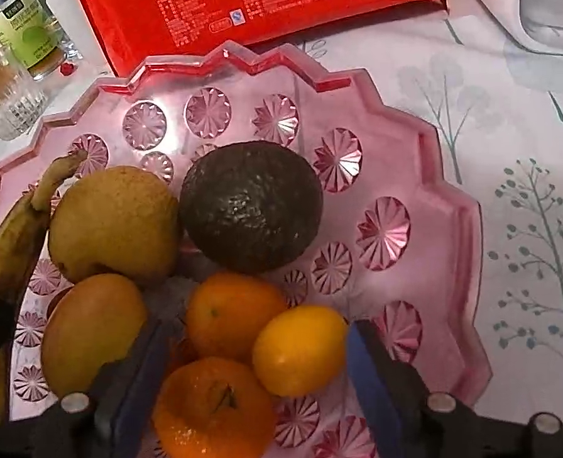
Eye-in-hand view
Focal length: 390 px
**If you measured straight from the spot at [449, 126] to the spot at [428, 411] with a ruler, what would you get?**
195 mm

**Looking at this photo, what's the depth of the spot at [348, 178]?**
166 mm

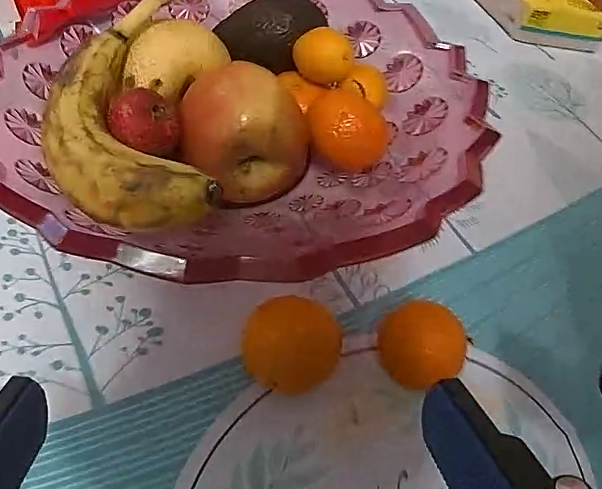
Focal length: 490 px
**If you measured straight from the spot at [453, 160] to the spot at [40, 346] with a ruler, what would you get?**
208 mm

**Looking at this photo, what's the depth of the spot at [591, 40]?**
456 mm

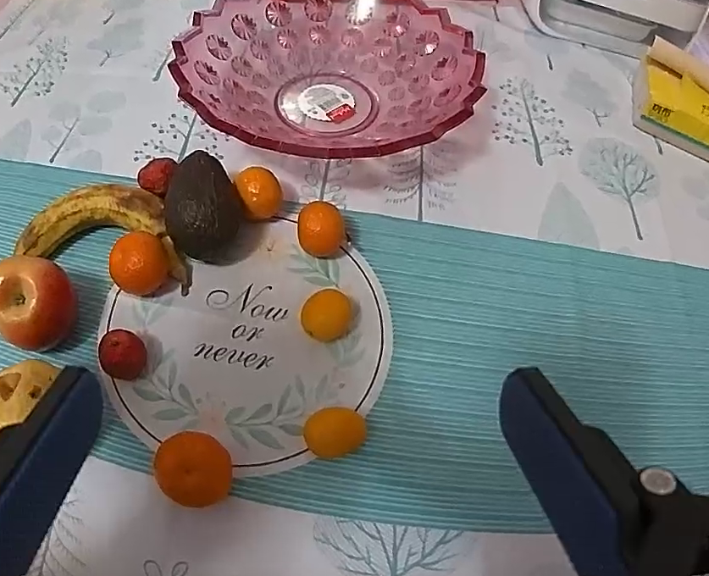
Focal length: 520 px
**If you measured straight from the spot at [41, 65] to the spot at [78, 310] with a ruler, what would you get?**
345 mm

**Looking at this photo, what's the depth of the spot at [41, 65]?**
480 mm

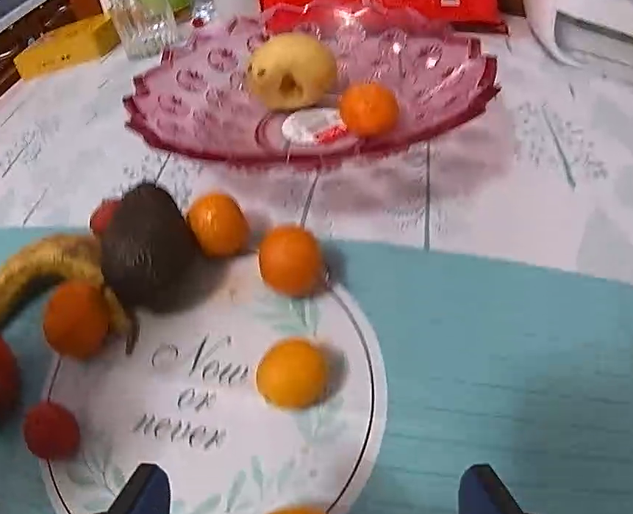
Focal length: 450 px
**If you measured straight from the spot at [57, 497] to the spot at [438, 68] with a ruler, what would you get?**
408 mm

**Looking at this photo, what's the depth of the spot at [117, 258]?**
235 mm

